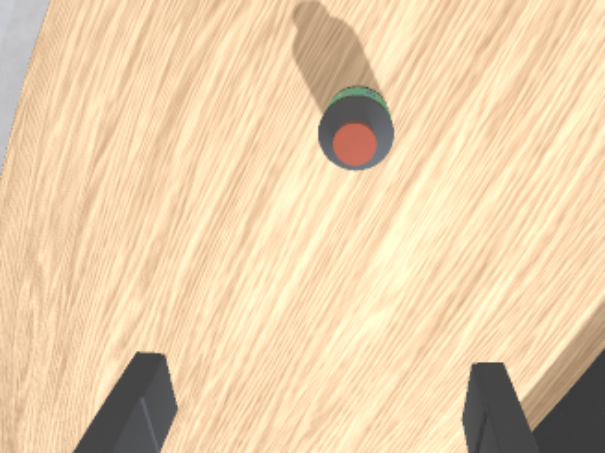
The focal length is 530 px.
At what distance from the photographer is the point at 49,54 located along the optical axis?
48.9cm

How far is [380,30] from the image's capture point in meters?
0.451

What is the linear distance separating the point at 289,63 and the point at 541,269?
12.87 inches

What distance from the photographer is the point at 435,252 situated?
0.520 m

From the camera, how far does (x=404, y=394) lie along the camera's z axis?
1.926 ft

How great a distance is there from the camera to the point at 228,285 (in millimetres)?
560

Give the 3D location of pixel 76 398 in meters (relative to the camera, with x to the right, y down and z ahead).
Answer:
(-0.313, 0.225, 0.650)

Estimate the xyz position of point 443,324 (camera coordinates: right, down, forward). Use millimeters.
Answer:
(151, 105, 548)

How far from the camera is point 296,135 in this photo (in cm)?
49.5

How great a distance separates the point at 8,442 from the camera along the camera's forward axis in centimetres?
71.0

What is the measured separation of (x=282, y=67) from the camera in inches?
18.62
